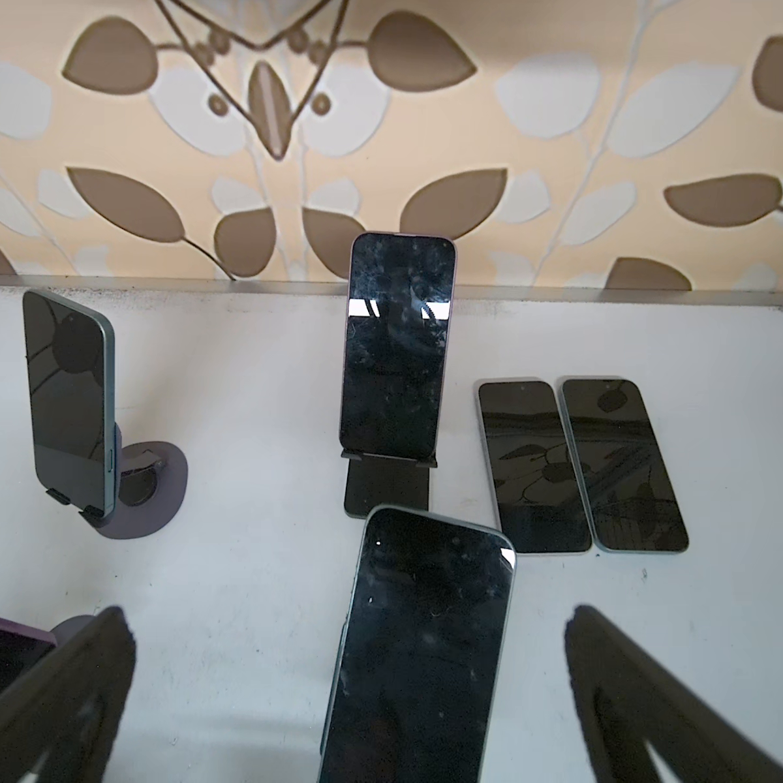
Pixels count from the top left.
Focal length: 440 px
If the gripper moved a little to the left in this view, would it get closer to the teal-edged phone located at <71, 399>? Answer in JSON.
Answer:
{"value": "yes"}
Would a sideways shift to the camera's left take the gripper away from or toward the teal-edged phone located at <71, 399>? Answer in JSON.
Answer:
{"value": "toward"}
